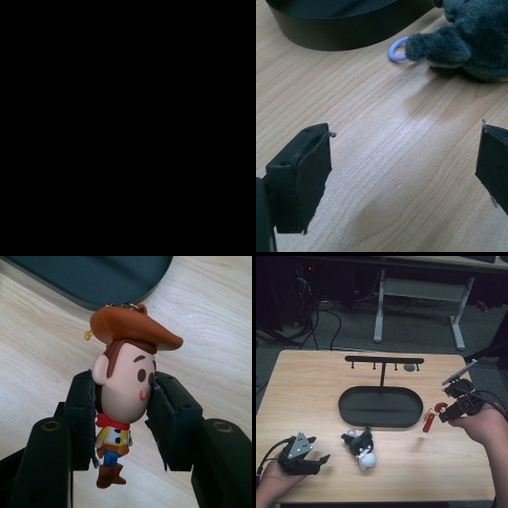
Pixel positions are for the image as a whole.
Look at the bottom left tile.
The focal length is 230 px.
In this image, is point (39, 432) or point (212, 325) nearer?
point (39, 432)

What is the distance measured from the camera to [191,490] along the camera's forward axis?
0.987ft

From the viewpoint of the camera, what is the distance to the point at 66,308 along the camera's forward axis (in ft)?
0.913

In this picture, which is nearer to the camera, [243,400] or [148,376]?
[148,376]

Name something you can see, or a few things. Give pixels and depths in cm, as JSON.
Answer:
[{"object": "small cowboy figure keychain", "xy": [125, 386], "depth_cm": 9.6}]

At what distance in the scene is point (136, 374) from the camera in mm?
98

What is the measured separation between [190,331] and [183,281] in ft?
0.202

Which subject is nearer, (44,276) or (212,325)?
(44,276)

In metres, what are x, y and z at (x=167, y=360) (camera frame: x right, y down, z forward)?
(0.051, -0.027, 0.291)

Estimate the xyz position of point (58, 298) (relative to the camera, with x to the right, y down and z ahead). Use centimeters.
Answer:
(-8.5, -10.4, 27.7)

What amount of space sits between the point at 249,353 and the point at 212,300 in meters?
0.080

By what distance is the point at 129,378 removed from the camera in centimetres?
9.7

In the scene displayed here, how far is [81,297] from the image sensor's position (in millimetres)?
253

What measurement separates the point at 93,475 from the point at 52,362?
154 millimetres

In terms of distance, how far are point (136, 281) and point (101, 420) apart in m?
0.228

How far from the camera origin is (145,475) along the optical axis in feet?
0.968

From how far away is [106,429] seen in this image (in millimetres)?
100

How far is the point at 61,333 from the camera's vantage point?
10.98 inches
